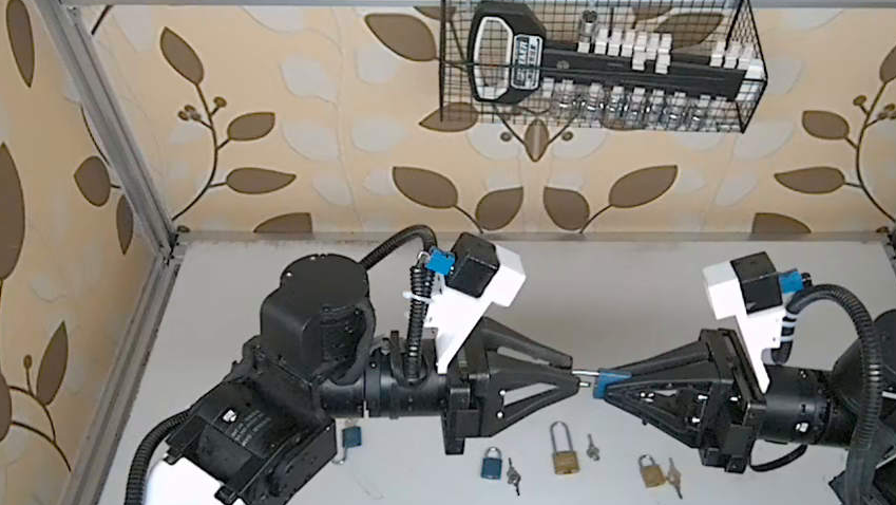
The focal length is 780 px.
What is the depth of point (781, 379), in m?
0.561
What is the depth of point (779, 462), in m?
0.640
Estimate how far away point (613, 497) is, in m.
0.949
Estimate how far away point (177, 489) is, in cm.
46.6
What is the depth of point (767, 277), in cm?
51.4
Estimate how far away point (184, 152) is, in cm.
114.9
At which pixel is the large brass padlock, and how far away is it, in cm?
(566, 461), 97.2 cm
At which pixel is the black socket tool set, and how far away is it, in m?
(610, 73), 0.847 m
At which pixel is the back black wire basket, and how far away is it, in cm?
(580, 39), 83.2 cm
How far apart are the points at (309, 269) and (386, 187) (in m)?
0.721
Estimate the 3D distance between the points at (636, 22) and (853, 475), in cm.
66.0
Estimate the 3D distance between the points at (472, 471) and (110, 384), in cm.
55.4
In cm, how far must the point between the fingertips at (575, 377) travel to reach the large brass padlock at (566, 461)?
41.4
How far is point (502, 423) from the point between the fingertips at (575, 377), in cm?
6.6
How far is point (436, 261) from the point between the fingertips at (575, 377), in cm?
14.9
